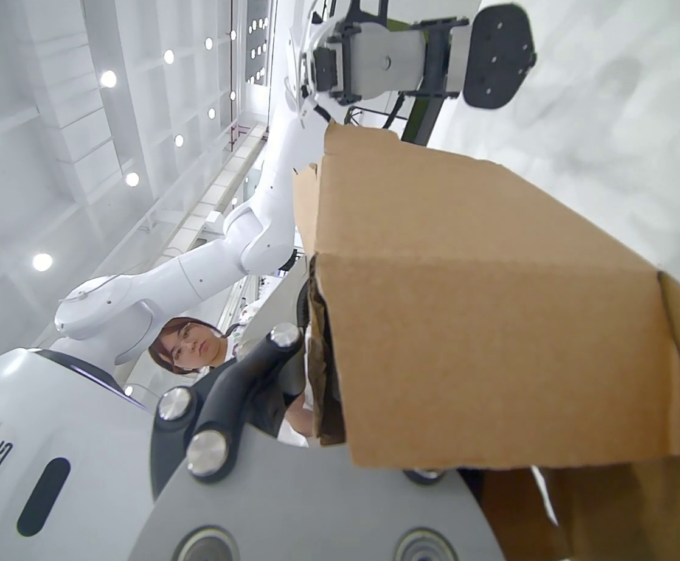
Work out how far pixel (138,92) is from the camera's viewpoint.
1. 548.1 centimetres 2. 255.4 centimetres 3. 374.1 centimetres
3
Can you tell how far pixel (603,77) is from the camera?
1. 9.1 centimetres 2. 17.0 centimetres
2
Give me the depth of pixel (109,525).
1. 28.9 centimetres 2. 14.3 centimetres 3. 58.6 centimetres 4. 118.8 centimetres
1
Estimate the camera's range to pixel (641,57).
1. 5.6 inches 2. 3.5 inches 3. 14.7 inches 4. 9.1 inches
1
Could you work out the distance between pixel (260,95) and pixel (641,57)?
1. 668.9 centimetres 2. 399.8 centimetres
1
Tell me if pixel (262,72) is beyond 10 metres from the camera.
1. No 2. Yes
1
